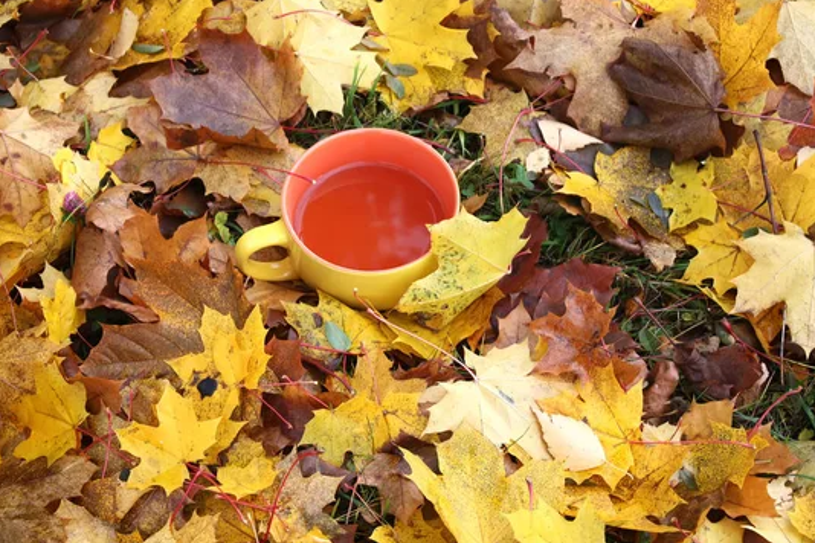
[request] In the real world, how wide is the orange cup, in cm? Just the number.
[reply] 9.8
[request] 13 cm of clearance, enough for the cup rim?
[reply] yep
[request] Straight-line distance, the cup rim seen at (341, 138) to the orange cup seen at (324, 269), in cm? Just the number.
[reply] 8.2
